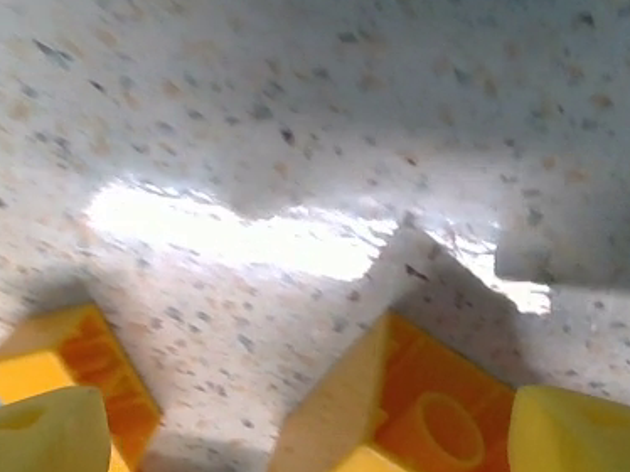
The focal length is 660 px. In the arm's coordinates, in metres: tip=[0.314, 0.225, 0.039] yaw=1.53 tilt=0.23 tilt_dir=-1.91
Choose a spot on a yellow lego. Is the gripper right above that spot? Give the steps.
Yellow lego: pixel (403, 471)
Where the gripper would land: (340, 305)
Offset right in the picture ~ 0.014 m
Offset up in the picture ~ -0.004 m
Picture right, in the arm's axes = (cos(yaw), sin(yaw)) = (cos(1.53), sin(1.53)) = (0.041, 0.999)
Picture up, in the arm's axes = (-sin(yaw), cos(yaw)) = (-0.999, 0.041)
Move = offset right * picture right + offset up * picture up = 0.014 * (0.041, 0.999) + (-0.004) * (-0.999, 0.041) = (0.005, 0.014) m
New position = tip + move = (0.314, 0.225) + (0.005, 0.014) = (0.319, 0.239) m
Distance to move = sqrt(0.005**2 + 0.014**2) = 0.015 m
Lined up (within 0.02 m)? 0.015 < 0.02, so yes
